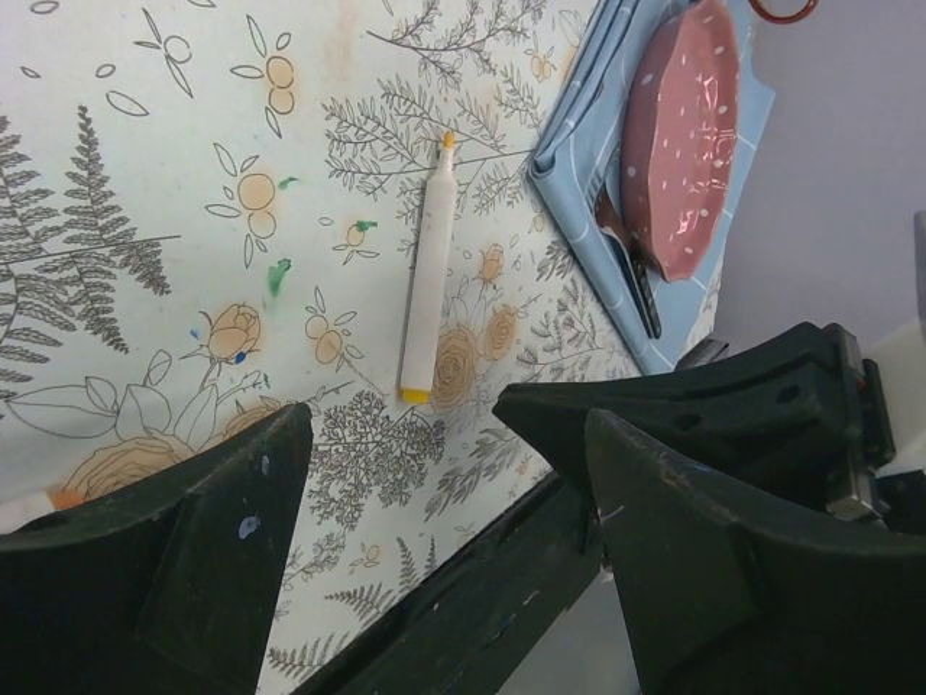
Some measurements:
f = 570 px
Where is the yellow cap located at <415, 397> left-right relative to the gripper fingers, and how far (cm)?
Left: 1.5 cm.
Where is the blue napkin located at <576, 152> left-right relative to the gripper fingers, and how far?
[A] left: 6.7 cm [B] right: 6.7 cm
[B]
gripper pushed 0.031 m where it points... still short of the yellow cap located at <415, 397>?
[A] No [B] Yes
[B]
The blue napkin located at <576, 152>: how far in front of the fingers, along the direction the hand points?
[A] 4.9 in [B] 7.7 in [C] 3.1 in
[B]
